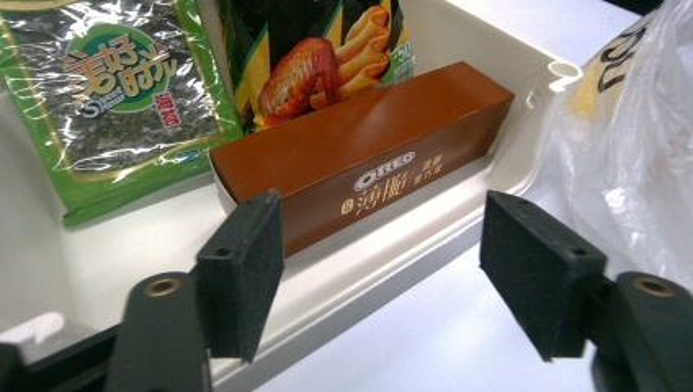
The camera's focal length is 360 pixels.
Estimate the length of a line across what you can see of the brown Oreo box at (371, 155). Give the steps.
Actual size: about 6.7 cm
Edge pixels: (351, 99), (389, 203)
Apparent size = sqrt((389 - 351)^2 + (203 - 99)^2) = 111 px
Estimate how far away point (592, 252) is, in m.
0.069
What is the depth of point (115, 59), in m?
0.200
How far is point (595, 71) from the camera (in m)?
0.230
